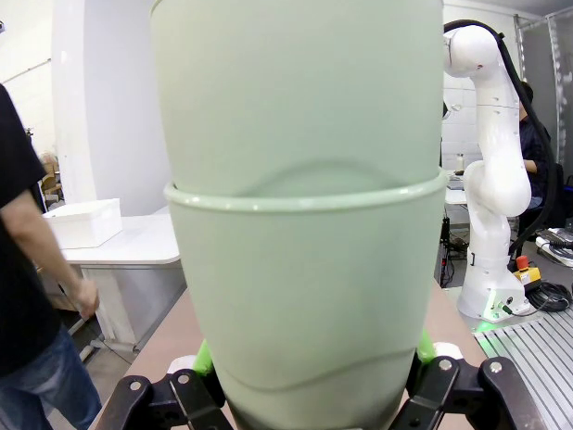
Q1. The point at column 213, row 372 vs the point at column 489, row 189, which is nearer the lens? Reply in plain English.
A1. The point at column 213, row 372, it seems.

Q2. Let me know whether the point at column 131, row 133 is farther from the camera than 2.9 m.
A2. no

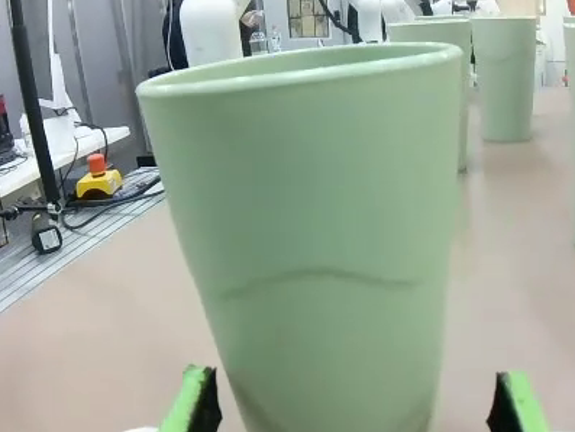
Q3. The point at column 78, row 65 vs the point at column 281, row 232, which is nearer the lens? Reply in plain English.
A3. The point at column 281, row 232, it seems.

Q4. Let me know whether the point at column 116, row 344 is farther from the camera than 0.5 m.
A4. no

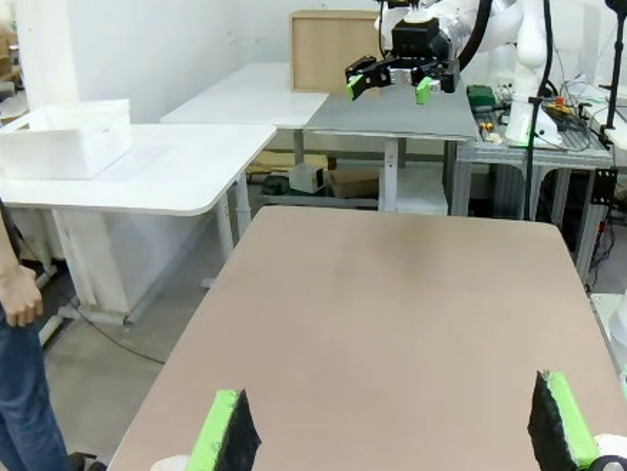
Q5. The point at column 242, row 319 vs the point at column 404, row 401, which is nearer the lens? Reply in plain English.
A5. The point at column 404, row 401, it seems.

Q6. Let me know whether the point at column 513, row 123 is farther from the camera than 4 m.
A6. no

